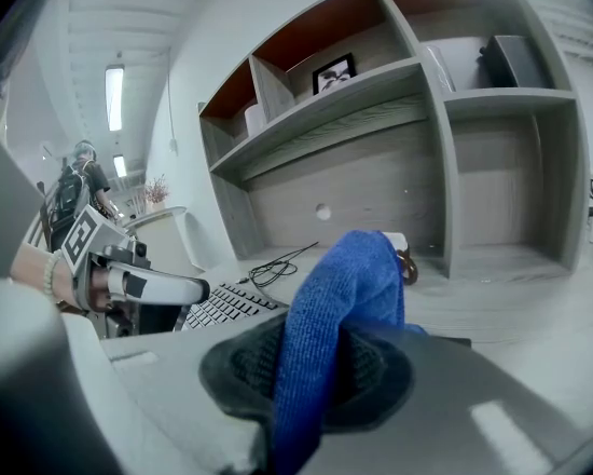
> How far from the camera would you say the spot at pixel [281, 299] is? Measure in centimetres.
Somewhere near 30.3 cm.
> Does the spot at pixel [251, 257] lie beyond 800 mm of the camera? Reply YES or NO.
NO
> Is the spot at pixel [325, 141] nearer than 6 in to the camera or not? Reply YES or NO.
NO
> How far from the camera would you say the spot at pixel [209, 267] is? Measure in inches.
Roughly 59.8 in from the viewpoint.
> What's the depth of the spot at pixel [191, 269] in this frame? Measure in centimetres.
The depth is 112.8 cm.
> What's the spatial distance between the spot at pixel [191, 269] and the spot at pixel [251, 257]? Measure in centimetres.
About 84.2 cm.
